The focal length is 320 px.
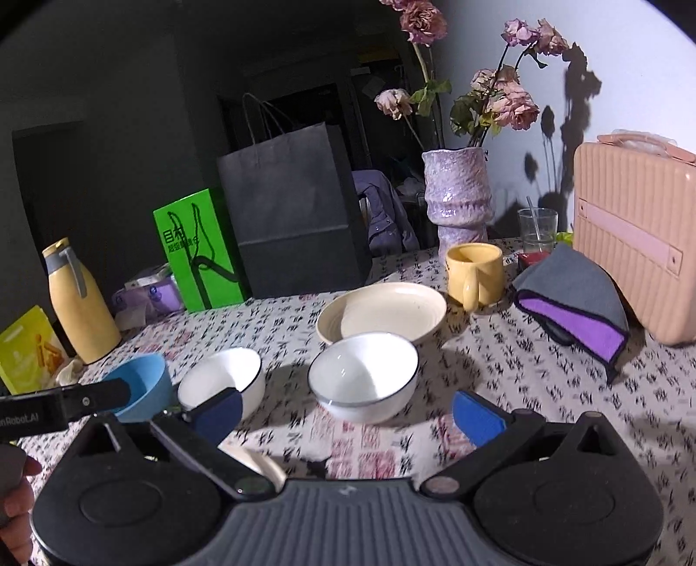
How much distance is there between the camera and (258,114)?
401.7 cm

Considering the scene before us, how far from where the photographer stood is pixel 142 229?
272.1cm

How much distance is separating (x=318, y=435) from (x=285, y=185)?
462 millimetres

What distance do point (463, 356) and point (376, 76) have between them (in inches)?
123.92

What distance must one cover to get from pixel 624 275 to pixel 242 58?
16.458 ft

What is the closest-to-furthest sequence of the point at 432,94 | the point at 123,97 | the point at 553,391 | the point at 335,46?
the point at 553,391 → the point at 432,94 → the point at 123,97 → the point at 335,46

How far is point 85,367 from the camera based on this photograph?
24.39 inches

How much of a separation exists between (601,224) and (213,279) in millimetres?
788

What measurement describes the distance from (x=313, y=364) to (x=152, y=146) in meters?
3.211

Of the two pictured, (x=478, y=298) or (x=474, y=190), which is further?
(x=474, y=190)

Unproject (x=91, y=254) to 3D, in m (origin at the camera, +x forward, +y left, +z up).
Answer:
(2.736, 2.902, 0.682)

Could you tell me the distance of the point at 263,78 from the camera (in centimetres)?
364.0

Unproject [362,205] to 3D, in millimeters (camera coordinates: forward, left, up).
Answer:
(1291, -56, 453)

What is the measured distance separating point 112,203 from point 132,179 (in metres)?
0.371

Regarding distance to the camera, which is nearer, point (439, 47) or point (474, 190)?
point (474, 190)

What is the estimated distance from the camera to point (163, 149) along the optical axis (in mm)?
2415

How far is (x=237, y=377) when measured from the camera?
1.385 feet

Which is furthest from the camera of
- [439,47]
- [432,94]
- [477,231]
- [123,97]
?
[123,97]

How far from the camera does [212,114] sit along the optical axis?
2791mm

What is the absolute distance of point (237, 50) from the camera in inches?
120.22

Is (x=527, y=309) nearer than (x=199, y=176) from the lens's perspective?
Yes

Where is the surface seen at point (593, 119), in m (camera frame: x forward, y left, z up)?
(0.444, -0.524, 0.419)

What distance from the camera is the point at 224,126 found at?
10.228ft
